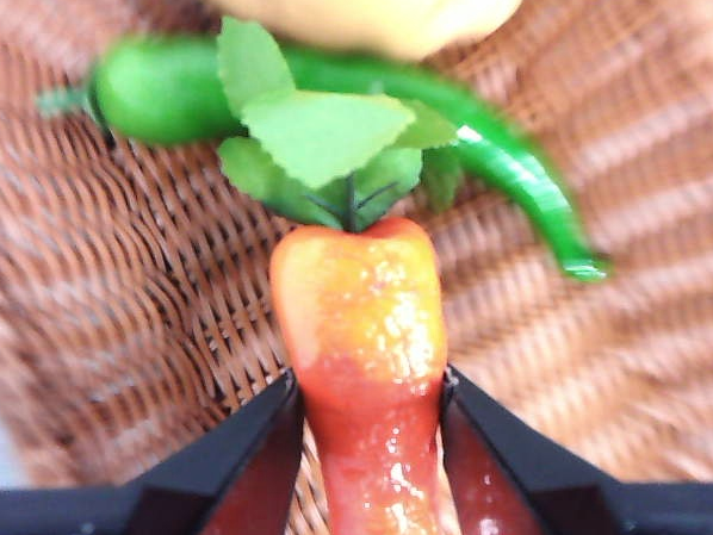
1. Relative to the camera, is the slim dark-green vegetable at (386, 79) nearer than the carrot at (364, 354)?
no
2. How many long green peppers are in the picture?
There is one long green pepper.
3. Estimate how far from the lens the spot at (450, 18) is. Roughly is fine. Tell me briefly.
Estimated at 15 cm.
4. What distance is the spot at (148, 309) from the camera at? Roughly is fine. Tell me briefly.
Around 18 cm.
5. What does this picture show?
A gripper is around a shiny orange-red carrot-like vegetable with green leaves, with a curved green pepper and part of a pale yellow object behind it on a brown woven surface.
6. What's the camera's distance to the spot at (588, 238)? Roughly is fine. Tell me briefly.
Close to 18 cm.
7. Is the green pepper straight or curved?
Curved at one end
